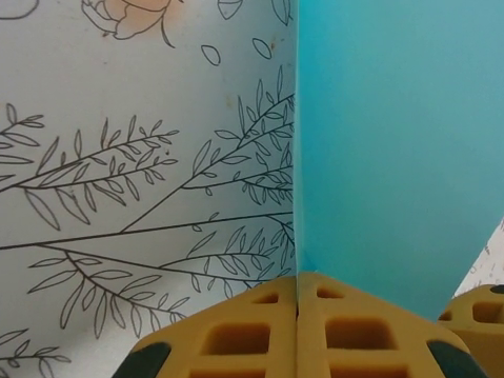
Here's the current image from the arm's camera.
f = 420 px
Q1. I need the distance between the fingertips and the light cyan-blue paper at column 444, row 66.
A1. 3.0 inches

